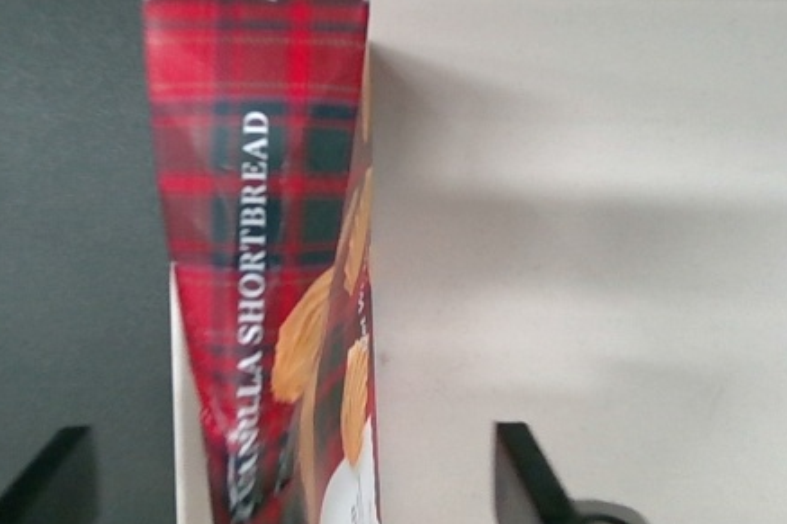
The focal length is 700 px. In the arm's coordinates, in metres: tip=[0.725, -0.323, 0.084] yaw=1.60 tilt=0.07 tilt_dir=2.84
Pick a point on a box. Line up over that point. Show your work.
Box: pixel (274, 364)
Going straight down, the gripper lands at: (290, 432)
Error right in the picture ≈ -0.001 m
Error up in the picture ≈ 0.028 m
Picture right, in the arm's axes = (cos(yaw), sin(yaw)) = (cos(1.60), sin(1.60)) = (-0.029, 1.000)
Picture up, in the arm's axes = (-sin(yaw), cos(yaw)) = (-1.000, -0.029)
Move = error right · picture right + error up · picture up = -0.001 · (-0.029, 1.000) + 0.028 · (-1.000, -0.029) = (-0.028, -0.002) m
Goal = tip + move = (0.725, -0.323) + (-0.028, -0.002) = (0.697, -0.325) m
Distance to move = √((-0.028)² + (-0.002)²) = 0.028 m
Lined up already (within 0.02 m)? 0.028 ≥ 0.02, so no
